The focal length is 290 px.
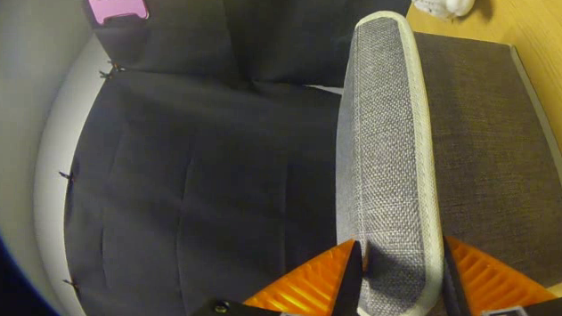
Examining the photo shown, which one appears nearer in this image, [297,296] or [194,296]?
[297,296]

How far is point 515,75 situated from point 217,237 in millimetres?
903

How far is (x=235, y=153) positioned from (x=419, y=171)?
89.0 centimetres

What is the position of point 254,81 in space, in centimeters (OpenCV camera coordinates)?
(-11.4, -32.0, 107.5)

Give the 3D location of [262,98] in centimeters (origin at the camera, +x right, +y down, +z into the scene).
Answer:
(-7.5, -24.0, 104.6)

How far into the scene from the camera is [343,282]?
0.11 m

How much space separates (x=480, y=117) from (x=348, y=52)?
798 mm

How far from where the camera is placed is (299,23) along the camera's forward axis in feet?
2.65

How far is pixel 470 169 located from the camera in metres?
0.16

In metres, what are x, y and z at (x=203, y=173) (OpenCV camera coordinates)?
(-0.268, 0.062, 0.974)

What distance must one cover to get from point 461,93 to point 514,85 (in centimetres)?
7.0

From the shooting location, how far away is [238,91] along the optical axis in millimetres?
1067

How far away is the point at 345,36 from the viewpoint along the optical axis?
81.9 cm

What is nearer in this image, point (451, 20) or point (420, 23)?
point (451, 20)

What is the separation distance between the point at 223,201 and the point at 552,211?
2.919 ft

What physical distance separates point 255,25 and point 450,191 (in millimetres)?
878

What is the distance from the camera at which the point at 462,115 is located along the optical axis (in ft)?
0.59

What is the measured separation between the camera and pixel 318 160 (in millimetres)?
951

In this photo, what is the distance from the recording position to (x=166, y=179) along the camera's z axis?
3.206ft

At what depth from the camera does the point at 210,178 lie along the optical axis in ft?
3.17

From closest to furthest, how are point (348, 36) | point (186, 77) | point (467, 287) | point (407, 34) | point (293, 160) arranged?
point (467, 287), point (407, 34), point (348, 36), point (293, 160), point (186, 77)

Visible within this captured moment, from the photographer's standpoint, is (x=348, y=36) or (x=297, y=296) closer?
(x=297, y=296)

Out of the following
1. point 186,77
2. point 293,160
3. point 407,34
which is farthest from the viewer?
point 186,77
